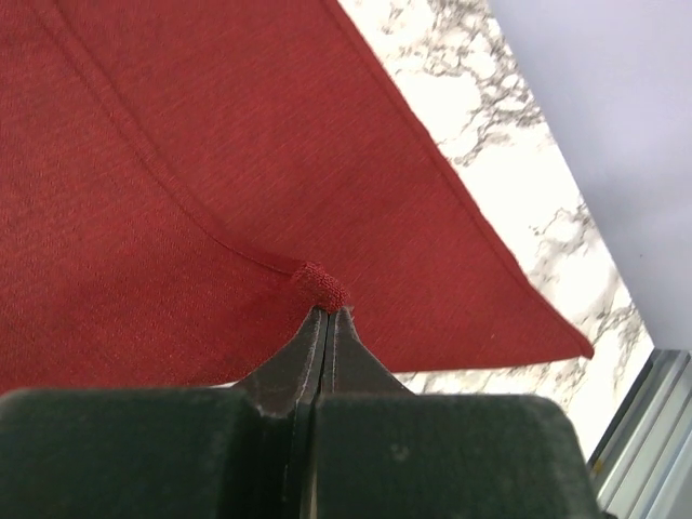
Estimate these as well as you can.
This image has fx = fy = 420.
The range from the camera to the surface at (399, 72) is 31.7 centimeters.
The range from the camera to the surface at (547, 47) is 38.7 centimeters.
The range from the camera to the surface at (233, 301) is 23.1 centimeters.
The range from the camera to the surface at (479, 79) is 36.0 centimeters.
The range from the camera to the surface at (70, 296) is 19.8 centimeters.
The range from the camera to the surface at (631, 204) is 40.8 centimeters.
